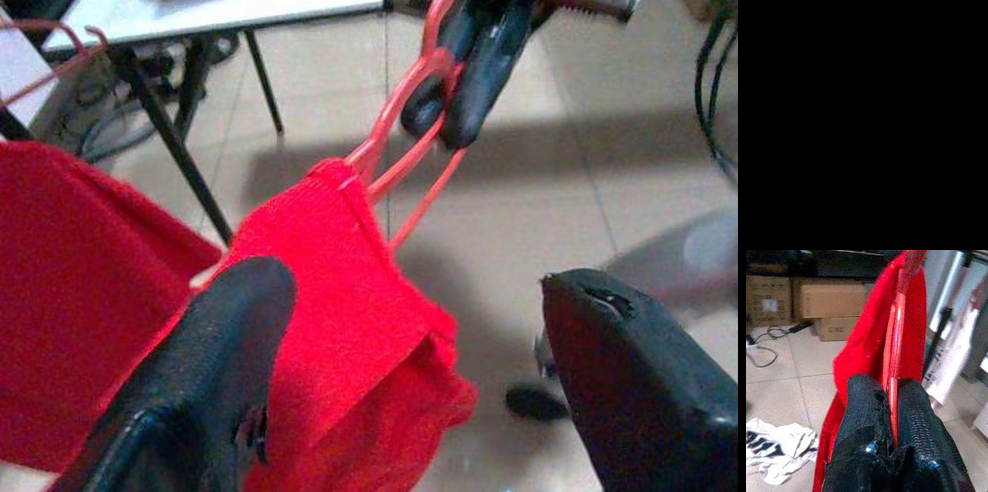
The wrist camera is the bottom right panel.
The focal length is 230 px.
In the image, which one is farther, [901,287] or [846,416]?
[901,287]

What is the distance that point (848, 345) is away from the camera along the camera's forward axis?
138mm

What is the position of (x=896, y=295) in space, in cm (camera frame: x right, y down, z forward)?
(1.4, -3.6, 10.4)

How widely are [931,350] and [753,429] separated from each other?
0.839m

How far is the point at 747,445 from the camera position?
0.951 m

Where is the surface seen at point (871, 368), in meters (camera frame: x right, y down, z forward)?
(0.003, -0.002, 0.134)

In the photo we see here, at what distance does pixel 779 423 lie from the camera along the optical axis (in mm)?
1041

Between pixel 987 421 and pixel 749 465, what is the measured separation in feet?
3.542

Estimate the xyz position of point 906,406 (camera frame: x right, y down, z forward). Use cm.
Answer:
(1.3, 1.1, 7.2)

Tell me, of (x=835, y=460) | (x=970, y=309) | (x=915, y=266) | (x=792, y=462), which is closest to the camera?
(x=835, y=460)

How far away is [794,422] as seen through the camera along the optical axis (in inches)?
41.50

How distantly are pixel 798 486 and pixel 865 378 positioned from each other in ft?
3.014

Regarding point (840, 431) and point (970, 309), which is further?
point (970, 309)

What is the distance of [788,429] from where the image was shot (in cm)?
100.8

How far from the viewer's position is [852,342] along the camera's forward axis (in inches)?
5.33

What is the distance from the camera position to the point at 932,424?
66mm

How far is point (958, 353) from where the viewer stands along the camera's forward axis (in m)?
0.509

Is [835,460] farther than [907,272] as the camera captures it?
No

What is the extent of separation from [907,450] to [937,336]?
2.159 ft

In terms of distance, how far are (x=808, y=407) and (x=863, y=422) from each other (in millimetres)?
1124

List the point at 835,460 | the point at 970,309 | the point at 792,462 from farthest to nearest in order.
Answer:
the point at 792,462, the point at 970,309, the point at 835,460

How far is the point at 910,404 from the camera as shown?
0.240 feet

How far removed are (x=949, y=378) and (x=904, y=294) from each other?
44.7 cm
